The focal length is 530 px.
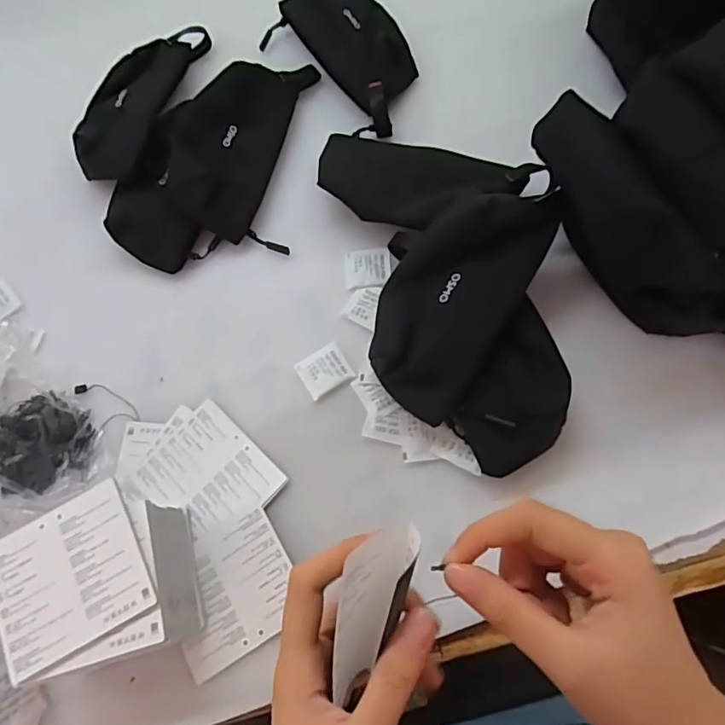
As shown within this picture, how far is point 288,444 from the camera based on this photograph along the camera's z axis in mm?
433

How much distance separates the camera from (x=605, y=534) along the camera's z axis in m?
0.22

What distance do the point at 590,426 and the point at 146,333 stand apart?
394 mm

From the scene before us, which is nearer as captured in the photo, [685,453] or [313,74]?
[685,453]

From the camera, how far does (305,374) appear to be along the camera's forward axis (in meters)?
0.45

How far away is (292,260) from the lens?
19.73 inches

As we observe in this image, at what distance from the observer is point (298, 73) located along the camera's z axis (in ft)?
1.84

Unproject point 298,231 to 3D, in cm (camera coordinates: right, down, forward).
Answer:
(-6.2, -12.6, 50.9)

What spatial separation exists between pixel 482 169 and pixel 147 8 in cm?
81.4

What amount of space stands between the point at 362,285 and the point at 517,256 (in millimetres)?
140

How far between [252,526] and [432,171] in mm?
360

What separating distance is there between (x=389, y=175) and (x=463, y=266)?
0.15 meters

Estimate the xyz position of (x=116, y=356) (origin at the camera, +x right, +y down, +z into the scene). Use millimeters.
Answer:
(-225, -5, 484)

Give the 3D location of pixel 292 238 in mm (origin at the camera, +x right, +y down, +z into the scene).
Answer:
(-67, -119, 507)

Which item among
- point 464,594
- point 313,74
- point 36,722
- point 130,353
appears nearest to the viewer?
point 464,594

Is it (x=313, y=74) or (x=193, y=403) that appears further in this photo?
(x=313, y=74)

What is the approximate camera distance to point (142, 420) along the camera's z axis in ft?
1.49

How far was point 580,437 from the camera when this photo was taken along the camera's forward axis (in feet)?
1.38

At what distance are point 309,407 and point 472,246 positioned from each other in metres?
0.18

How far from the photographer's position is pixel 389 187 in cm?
49.7

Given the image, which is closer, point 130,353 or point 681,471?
point 681,471

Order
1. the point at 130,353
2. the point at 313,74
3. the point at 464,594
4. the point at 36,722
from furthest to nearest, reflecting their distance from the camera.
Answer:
the point at 313,74, the point at 130,353, the point at 36,722, the point at 464,594

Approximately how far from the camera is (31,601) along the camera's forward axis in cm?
34.4
